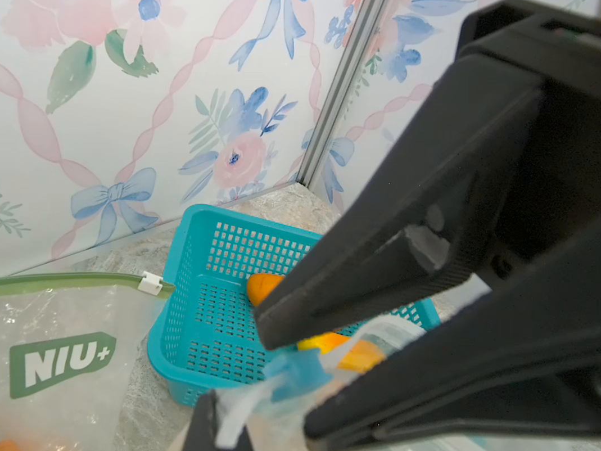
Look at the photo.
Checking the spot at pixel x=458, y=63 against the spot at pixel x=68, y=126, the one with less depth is the spot at pixel x=458, y=63.
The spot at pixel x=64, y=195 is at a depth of 46.9 centimeters.
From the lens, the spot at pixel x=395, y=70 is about 77.6 centimeters away.
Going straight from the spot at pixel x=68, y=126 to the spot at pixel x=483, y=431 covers 48.8 centimeters.
